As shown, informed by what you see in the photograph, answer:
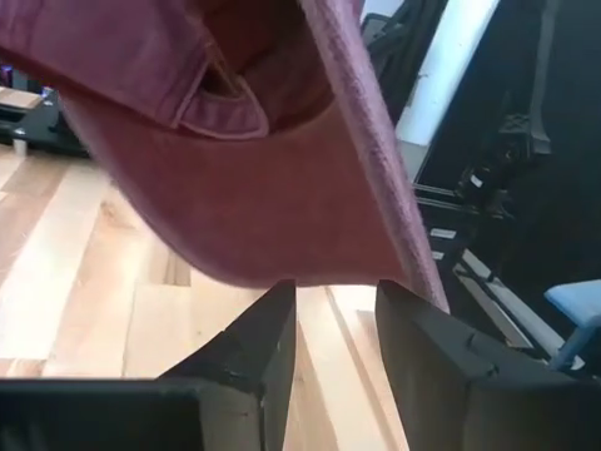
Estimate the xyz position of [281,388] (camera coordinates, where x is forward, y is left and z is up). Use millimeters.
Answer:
(77, 4, -31)

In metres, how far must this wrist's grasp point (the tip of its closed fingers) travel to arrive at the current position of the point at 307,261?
0.027

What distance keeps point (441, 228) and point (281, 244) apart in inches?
22.33

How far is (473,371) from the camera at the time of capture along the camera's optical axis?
2.38 inches

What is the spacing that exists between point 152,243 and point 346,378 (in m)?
0.213

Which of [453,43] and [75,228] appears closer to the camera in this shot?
[75,228]

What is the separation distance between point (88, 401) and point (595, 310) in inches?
38.59

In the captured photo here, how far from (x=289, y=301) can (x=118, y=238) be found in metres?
0.325

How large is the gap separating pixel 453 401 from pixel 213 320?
0.902ft

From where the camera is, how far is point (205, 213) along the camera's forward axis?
0.437 feet

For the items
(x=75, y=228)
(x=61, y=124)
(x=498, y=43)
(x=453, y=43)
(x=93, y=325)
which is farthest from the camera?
(x=453, y=43)

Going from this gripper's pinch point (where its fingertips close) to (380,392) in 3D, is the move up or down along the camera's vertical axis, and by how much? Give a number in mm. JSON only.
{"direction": "down", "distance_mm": 106}

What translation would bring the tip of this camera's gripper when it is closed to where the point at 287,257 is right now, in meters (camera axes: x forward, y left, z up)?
(0.027, 0.015, 0.009)

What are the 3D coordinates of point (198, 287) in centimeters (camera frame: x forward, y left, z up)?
(34.7, 8.7, -5.3)

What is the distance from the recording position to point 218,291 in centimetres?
35.0

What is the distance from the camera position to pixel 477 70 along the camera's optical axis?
105.39 inches

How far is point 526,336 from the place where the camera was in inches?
80.34

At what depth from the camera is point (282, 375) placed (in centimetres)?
7.8

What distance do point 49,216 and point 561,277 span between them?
2.277 metres

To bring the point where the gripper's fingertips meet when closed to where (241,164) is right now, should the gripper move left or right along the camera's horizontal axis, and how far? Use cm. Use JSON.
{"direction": "left", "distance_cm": 2.9}

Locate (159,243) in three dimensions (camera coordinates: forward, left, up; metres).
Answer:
(0.383, 0.133, -0.017)

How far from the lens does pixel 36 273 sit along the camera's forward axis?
306 millimetres

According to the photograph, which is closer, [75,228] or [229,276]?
[229,276]

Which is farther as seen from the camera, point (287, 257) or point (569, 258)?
point (569, 258)

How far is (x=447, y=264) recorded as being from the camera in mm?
695

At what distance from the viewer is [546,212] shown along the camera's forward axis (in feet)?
6.967

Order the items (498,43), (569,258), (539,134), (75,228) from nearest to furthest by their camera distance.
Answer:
1. (75,228)
2. (539,134)
3. (569,258)
4. (498,43)
